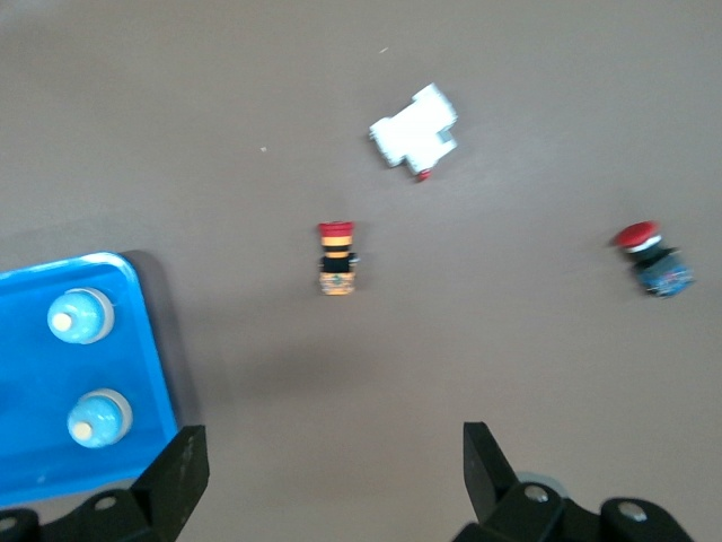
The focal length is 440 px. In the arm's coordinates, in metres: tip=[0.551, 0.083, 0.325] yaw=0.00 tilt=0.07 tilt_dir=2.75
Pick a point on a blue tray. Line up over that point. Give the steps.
Blue tray: pixel (153, 361)
Where the gripper would land: (370, 299)
Error right in the picture ≈ -0.238 m
Error up in the picture ≈ -0.063 m
Picture right, in the arm's axes = (cos(yaw), sin(yaw)) = (cos(0.00), sin(0.00)) = (1.000, 0.000)
Picture up, in the arm's axes = (-sin(yaw), cos(yaw)) = (0.000, 1.000)
Move = error right × picture right + error up × picture up = -0.238 × (1.000, 0.000) + (-0.063) × (0.000, 1.000) = (-0.238, -0.063) m
New position = tip + move = (0.551, 0.083) + (-0.238, -0.063) = (0.313, 0.020) m
Distance to move = √((-0.238)² + (-0.063)²) = 0.246 m
Lined up to begin with (within 0.02 m)? 0.246 ≥ 0.02, so no
